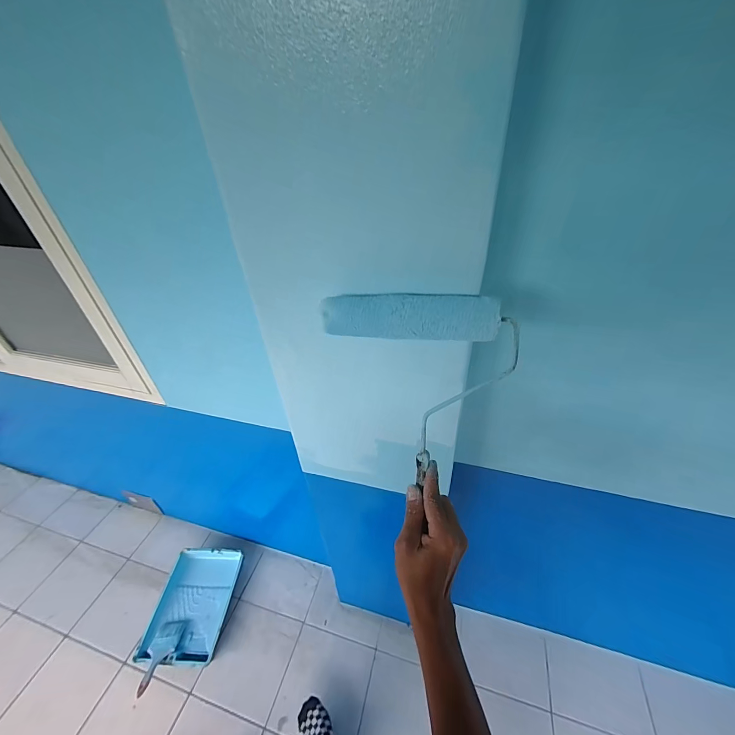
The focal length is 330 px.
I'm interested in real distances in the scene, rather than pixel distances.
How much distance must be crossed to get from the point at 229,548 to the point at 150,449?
732mm

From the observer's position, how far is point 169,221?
91.4cm

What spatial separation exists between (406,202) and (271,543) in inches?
63.50

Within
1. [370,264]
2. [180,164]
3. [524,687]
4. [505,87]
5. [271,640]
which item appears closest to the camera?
[505,87]

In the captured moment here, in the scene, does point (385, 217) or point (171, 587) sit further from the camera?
point (171, 587)

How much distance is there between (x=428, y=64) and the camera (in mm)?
445

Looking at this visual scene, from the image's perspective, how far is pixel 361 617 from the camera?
4.345ft

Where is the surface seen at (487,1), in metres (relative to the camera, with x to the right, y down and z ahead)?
(0.141, -0.432, 0.395)

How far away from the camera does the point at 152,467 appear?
5.877 feet

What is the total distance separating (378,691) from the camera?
1159mm

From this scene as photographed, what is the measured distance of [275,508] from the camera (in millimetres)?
1632

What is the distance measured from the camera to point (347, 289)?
1.935ft

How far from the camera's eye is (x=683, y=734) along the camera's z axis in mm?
1039

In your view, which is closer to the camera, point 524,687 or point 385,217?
point 385,217

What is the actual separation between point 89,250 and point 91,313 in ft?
0.561

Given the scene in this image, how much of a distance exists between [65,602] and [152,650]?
1.845 ft

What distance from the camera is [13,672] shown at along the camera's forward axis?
1261 millimetres

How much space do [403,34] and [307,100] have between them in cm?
14.4

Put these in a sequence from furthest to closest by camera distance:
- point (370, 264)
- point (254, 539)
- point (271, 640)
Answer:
point (254, 539) > point (271, 640) > point (370, 264)

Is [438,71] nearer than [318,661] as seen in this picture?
Yes

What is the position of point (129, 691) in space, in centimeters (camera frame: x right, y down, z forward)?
(-83.9, 113.8, 117.1)

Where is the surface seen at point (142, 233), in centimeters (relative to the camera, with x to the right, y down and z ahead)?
(-58.8, -34.9, 87.0)

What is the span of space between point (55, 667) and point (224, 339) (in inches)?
56.10
